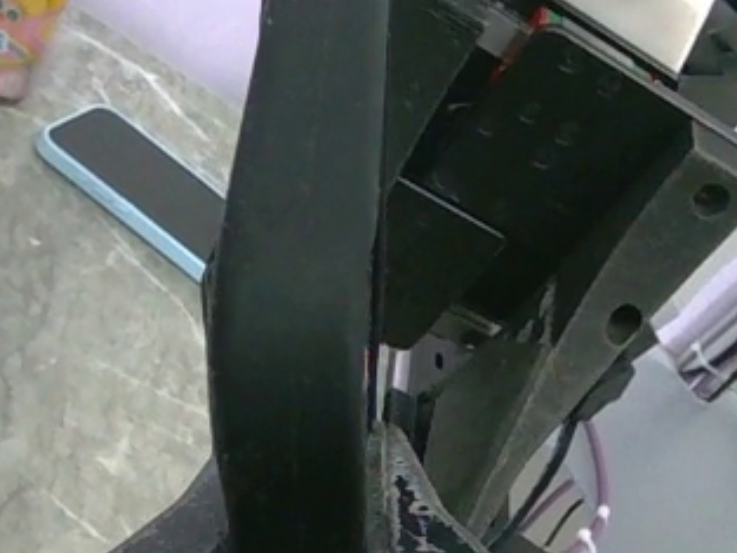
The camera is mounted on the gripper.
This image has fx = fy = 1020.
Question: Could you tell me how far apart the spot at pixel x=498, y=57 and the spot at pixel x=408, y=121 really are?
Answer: 1 inch

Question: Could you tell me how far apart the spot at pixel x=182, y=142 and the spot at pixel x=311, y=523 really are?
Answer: 24 inches

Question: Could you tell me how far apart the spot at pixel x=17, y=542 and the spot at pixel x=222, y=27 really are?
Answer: 19 inches

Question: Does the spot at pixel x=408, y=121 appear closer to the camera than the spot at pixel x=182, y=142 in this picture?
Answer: yes

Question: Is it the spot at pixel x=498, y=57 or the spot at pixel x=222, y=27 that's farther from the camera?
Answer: the spot at pixel x=222, y=27

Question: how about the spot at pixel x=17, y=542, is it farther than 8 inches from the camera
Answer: yes

